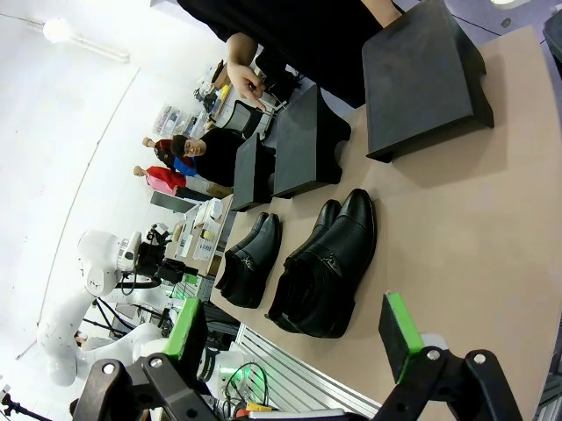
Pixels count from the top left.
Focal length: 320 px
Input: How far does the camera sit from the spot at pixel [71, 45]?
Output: 4.00 meters.
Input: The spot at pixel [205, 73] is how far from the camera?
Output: 4.83 meters.
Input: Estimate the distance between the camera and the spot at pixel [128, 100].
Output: 4.69 meters.
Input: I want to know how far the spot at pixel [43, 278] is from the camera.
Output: 3.68 meters.
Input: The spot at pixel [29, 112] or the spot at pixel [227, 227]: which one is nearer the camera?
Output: The spot at pixel [227, 227].
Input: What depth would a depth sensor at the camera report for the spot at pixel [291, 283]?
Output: 0.54 meters.
